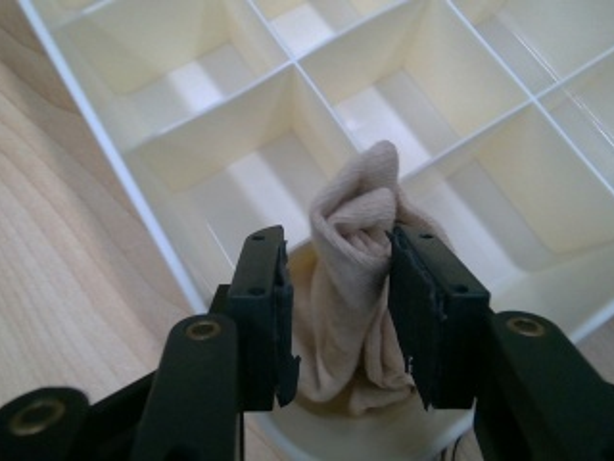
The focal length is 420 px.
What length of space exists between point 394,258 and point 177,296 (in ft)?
0.362

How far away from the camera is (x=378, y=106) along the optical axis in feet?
0.640

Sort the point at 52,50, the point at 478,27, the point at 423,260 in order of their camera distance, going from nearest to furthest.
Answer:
the point at 423,260, the point at 52,50, the point at 478,27

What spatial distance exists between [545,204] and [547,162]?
2.0cm

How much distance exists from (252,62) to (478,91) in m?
0.099

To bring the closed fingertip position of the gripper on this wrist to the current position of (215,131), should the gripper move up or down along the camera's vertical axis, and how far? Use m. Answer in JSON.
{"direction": "up", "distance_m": 0.043}

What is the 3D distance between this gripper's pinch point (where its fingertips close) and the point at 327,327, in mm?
21

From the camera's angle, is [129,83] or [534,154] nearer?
[534,154]

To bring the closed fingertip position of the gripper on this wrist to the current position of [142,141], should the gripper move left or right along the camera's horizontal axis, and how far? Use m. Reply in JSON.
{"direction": "left", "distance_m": 0.062}

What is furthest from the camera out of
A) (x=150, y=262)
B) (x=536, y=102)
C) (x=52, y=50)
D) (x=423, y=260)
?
(x=150, y=262)

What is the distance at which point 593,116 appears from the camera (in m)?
0.192

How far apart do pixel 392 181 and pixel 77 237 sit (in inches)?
5.63

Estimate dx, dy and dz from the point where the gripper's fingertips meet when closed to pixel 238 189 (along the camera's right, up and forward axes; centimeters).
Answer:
(-3.8, 2.5, 7.1)

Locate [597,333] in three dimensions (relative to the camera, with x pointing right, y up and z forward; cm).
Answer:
(12.1, -4.3, 17.3)

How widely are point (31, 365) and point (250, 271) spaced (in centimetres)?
13.8

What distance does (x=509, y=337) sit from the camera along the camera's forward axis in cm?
6.4

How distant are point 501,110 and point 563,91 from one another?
2.9 cm

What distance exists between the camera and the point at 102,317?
0.558 ft

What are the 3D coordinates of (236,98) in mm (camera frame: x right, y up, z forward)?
(-24, 46, 145)

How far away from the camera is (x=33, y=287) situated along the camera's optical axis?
17.2 centimetres

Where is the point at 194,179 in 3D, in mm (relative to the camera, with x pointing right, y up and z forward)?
(-48, 22, 178)

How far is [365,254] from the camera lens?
9.5 cm

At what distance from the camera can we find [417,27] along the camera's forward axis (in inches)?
6.90

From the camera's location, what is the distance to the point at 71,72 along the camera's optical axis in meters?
0.115

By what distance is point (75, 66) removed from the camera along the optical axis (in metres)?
0.130

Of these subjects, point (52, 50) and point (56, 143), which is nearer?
point (52, 50)

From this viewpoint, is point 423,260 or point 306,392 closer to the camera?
point 423,260
